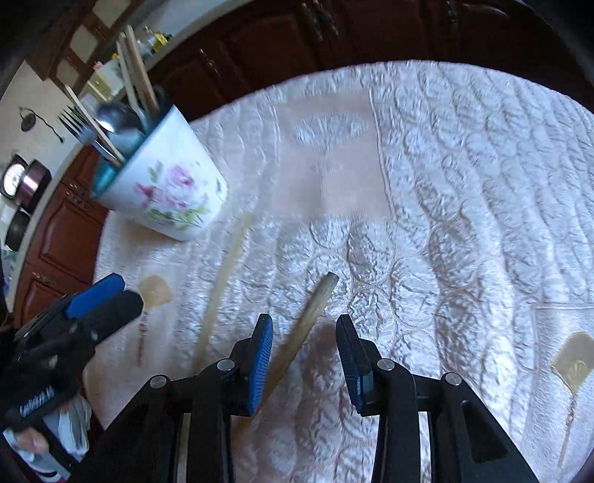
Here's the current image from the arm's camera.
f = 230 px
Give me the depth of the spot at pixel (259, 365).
8.6 centimeters
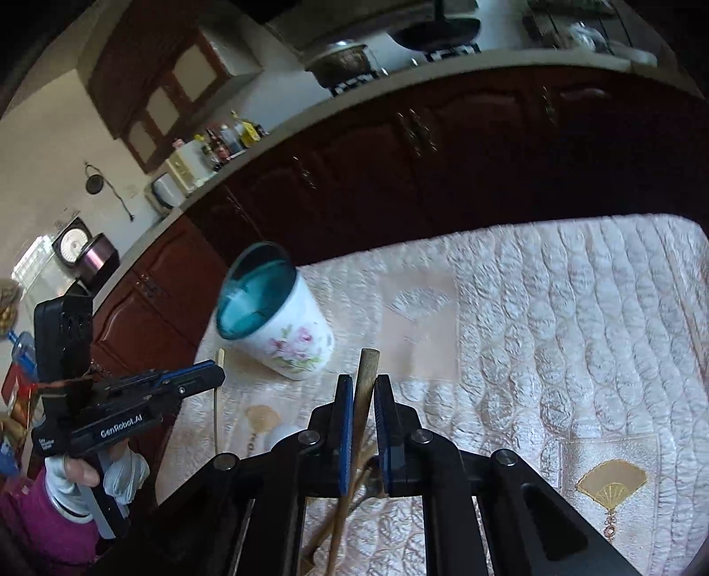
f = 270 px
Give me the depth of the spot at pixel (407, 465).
7.2 centimeters
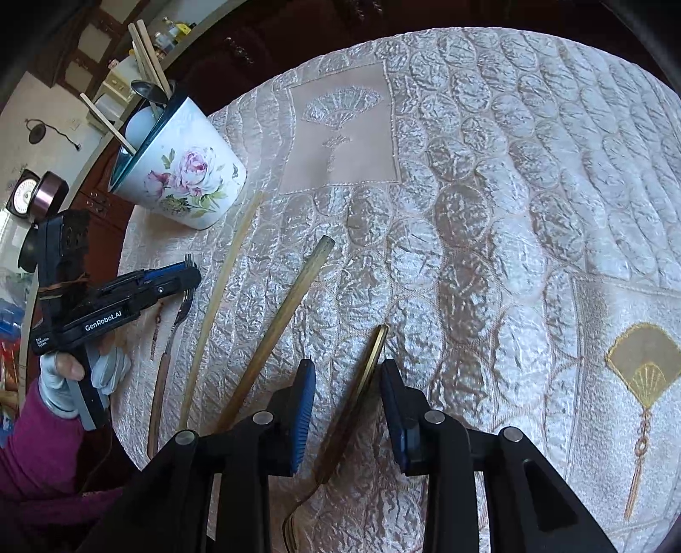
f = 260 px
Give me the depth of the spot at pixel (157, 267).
27.0 centimeters
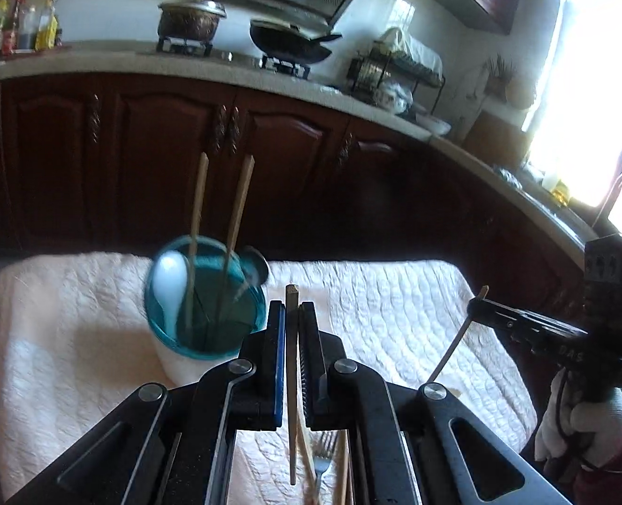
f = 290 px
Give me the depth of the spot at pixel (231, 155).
86.2 centimeters
